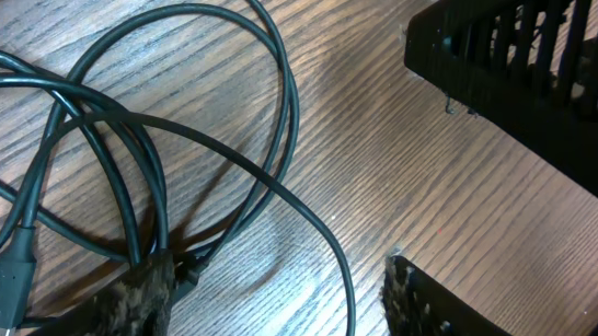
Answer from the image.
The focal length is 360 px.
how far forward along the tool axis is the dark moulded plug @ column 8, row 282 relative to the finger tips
About 2.5 centimetres.
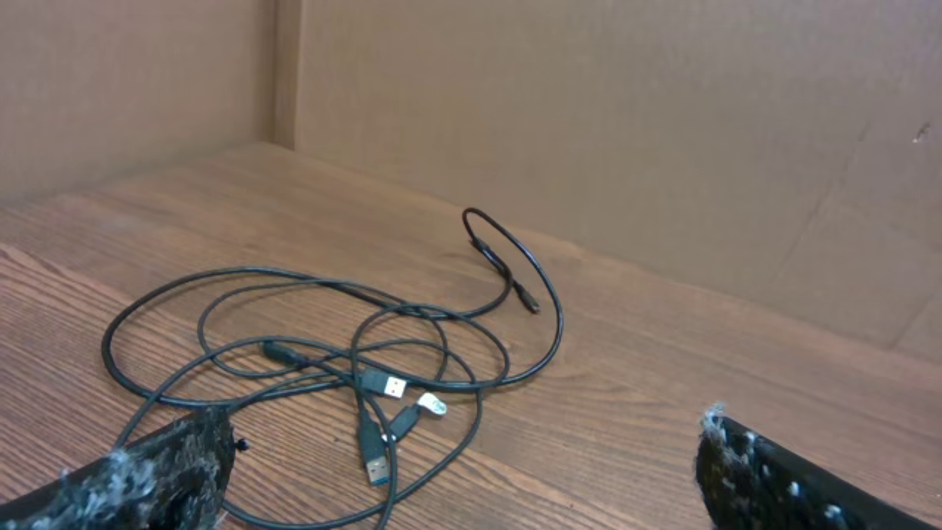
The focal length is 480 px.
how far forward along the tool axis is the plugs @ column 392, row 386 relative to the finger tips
About 19.0 centimetres.
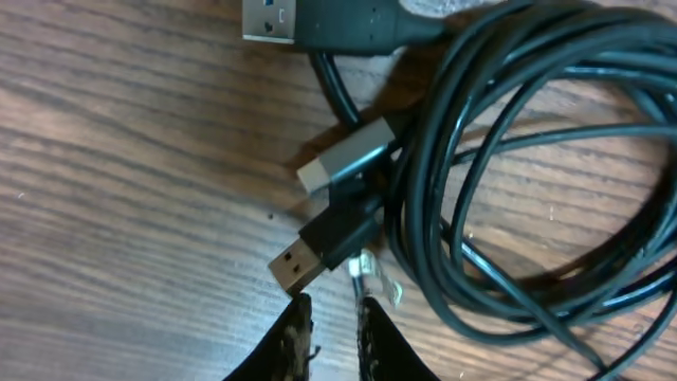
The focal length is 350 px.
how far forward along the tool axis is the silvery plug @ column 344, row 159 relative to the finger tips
About 2.0 centimetres.
